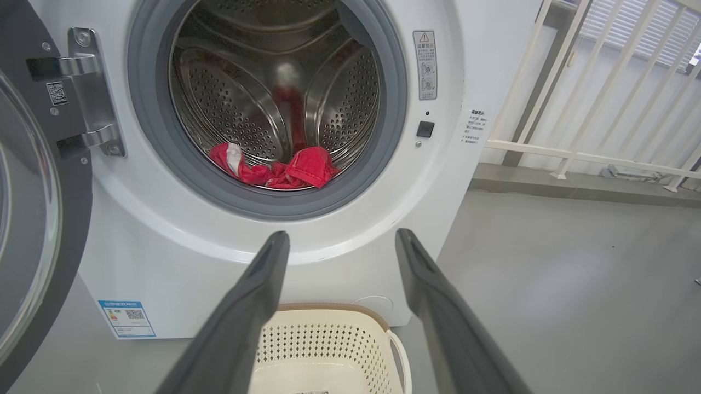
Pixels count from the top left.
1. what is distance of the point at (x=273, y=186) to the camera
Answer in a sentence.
The image puts the point at (x=273, y=186) at a depth of 49.1 centimeters.
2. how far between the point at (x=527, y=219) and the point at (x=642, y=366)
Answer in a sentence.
As the crow flies, the point at (x=527, y=219) to the point at (x=642, y=366) is 71.0 centimeters.
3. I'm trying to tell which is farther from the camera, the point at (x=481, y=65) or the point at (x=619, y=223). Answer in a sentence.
Depth comparison of the point at (x=481, y=65) and the point at (x=619, y=223): the farther is the point at (x=619, y=223).
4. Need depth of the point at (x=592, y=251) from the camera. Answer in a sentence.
In this image, the depth of the point at (x=592, y=251) is roughly 109.1 centimeters.
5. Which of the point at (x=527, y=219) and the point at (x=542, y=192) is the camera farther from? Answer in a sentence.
Of the point at (x=527, y=219) and the point at (x=542, y=192), the one sitting further away is the point at (x=542, y=192).
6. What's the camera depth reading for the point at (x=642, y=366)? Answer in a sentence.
From the look of it, the point at (x=642, y=366) is 64.7 centimeters from the camera.
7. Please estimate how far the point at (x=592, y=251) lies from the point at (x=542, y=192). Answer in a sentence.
Taking depth into account, the point at (x=592, y=251) and the point at (x=542, y=192) are 52.7 centimeters apart.
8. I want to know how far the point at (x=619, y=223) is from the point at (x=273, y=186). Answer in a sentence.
Taking depth into account, the point at (x=619, y=223) and the point at (x=273, y=186) are 180.1 centimeters apart.
